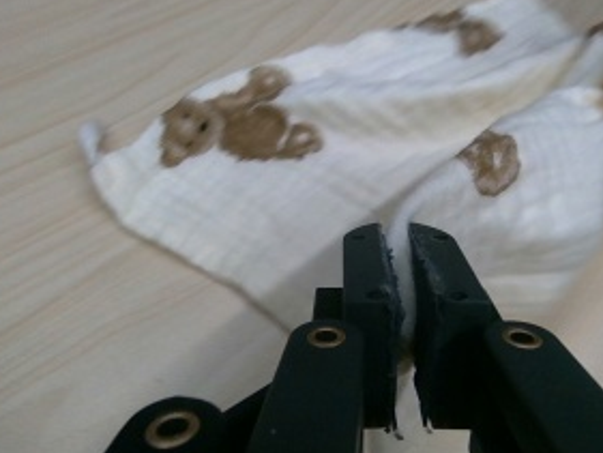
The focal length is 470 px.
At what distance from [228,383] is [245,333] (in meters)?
0.018

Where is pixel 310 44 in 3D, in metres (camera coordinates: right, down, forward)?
(0.005, -0.101, 0.259)

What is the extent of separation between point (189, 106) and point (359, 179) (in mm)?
88

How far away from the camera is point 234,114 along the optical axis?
22.6cm

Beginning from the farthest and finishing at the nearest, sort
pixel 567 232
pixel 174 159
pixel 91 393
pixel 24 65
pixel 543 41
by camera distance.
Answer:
1. pixel 543 41
2. pixel 24 65
3. pixel 174 159
4. pixel 91 393
5. pixel 567 232

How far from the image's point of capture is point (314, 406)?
0.058 meters

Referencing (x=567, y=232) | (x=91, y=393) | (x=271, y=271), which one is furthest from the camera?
(x=271, y=271)

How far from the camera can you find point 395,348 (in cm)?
8.4

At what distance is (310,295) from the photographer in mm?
176

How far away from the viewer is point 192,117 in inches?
8.85

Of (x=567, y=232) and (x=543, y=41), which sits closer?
(x=567, y=232)

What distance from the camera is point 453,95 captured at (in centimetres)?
21.4

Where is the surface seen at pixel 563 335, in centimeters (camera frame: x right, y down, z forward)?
(10.0, 4.2, 16.7)

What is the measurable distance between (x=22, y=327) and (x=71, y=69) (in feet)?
0.437

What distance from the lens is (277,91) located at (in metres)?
0.235

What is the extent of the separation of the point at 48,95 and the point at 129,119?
0.041 meters

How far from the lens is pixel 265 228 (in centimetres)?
19.2

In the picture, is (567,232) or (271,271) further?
(271,271)

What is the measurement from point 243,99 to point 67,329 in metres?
0.127

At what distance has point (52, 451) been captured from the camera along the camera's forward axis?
148mm

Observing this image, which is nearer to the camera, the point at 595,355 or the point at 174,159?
the point at 595,355

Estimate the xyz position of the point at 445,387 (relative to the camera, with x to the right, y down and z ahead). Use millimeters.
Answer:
(25, 28, 78)

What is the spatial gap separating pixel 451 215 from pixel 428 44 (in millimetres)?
163
